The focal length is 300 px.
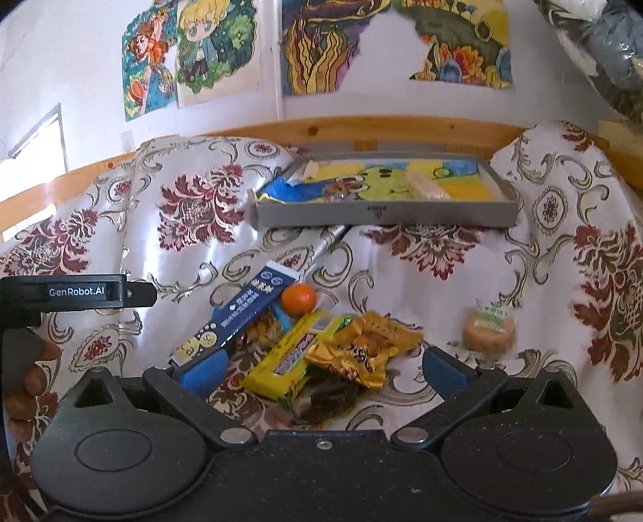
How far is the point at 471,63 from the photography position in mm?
478

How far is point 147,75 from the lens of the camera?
63.3cm

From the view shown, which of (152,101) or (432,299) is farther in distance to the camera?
(152,101)

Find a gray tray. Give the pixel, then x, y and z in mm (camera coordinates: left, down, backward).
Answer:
[385,212], at (-75, -80, -363)

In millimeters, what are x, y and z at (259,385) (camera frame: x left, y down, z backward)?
(53, 87, -225)

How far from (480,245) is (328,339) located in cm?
20.9

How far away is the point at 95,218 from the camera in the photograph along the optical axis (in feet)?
1.254

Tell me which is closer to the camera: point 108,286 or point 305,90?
point 108,286

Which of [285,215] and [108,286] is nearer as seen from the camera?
[108,286]

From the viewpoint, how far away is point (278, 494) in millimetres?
40

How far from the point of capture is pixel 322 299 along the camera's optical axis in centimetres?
31.9

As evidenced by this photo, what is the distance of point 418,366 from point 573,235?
0.743ft

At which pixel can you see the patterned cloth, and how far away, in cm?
(402, 261), 33.4 cm

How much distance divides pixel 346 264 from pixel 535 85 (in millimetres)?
629

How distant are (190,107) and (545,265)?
2.823 feet

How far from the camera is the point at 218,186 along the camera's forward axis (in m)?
0.453

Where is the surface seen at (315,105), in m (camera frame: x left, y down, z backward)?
(0.023, -0.395, -0.612)

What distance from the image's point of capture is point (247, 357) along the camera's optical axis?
0.272 meters

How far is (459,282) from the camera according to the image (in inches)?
11.73
